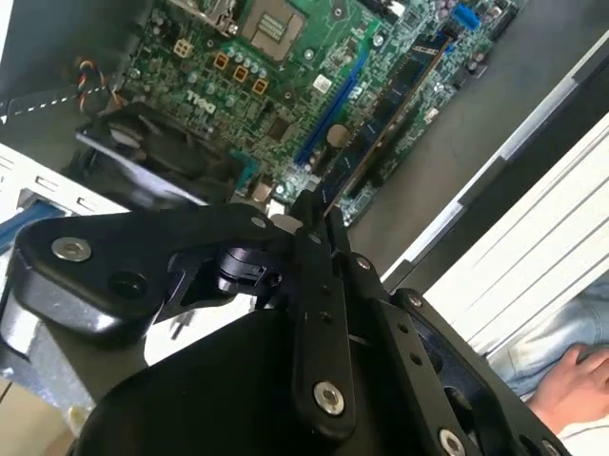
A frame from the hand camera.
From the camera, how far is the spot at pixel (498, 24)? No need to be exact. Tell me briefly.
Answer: Close to 30cm.
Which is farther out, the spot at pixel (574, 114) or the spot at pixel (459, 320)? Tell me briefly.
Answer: My answer is the spot at pixel (459, 320).
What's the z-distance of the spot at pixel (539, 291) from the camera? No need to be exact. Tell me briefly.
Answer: Looks like 45cm.
